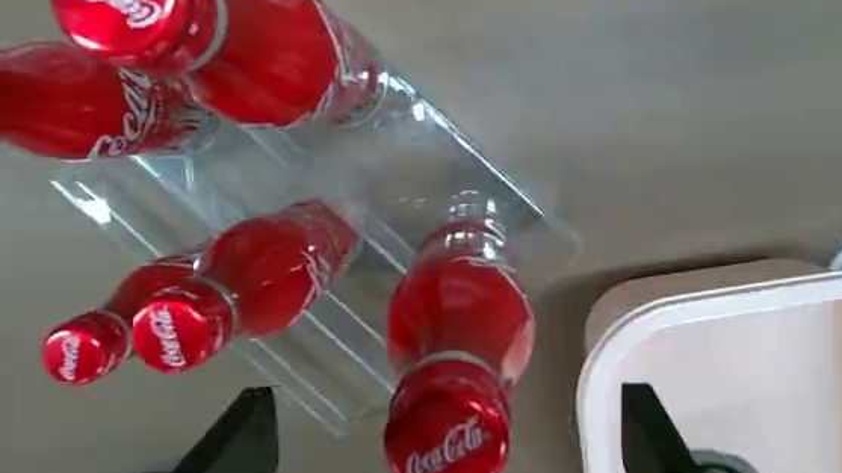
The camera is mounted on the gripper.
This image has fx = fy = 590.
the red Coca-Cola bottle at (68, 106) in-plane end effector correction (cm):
left 16.6, up 7.6
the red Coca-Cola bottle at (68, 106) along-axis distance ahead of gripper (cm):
9.6
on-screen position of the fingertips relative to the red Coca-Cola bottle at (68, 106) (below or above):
below
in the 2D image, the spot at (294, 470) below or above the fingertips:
below
